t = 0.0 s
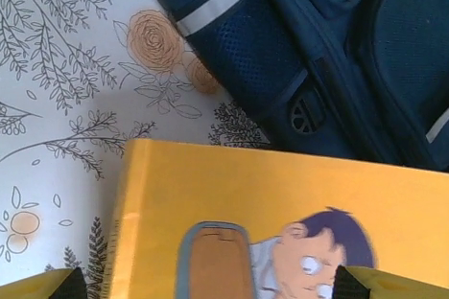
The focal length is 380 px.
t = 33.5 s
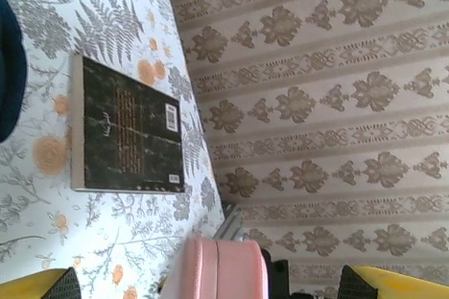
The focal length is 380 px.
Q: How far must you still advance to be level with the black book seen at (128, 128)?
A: For the fingertips to be even with the black book seen at (128, 128), the arm must advance 13.8 in.
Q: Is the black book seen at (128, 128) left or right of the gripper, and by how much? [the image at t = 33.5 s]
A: With respect to the gripper tips, the lateral displacement of the black book seen at (128, 128) is 3.7 in to the left.
